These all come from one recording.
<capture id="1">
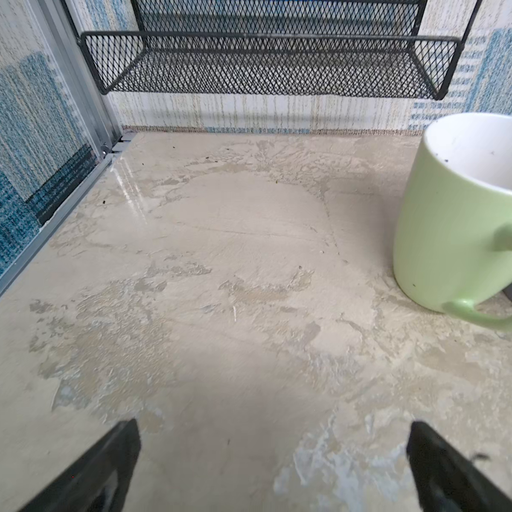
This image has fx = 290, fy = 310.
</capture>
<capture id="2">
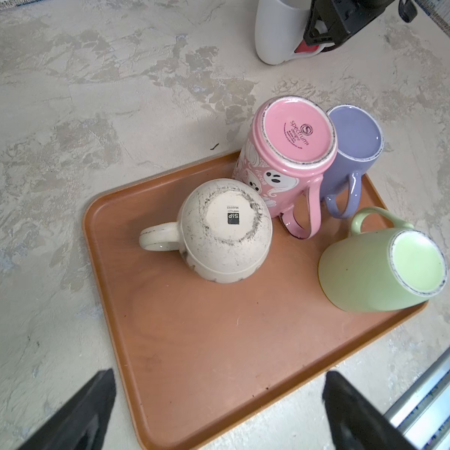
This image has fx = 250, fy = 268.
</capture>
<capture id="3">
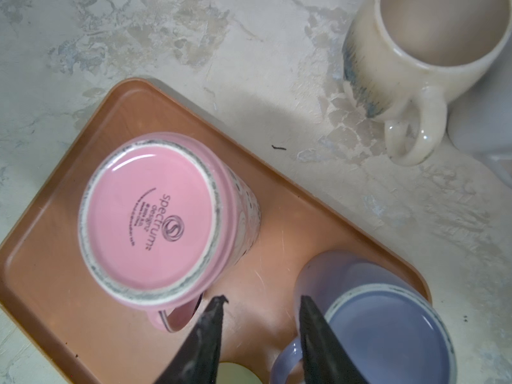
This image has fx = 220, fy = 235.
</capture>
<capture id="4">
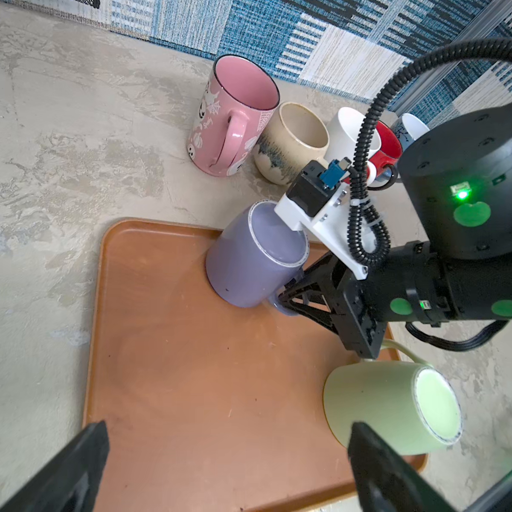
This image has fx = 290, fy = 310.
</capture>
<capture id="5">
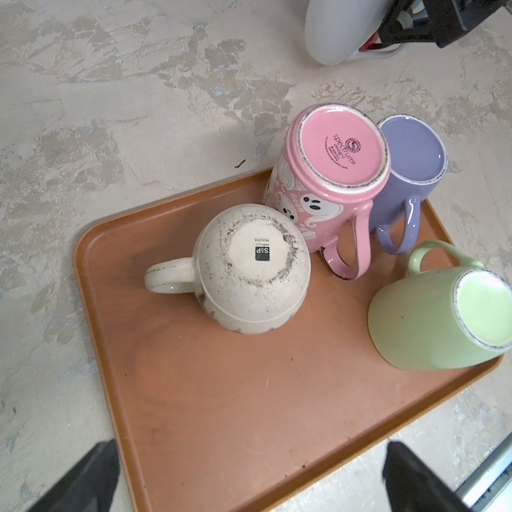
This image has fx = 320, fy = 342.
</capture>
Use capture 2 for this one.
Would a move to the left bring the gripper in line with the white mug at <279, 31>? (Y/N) N
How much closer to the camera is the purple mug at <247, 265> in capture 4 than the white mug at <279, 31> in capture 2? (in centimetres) 6.7 cm
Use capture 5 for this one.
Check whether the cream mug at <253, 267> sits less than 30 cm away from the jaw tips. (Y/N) Y
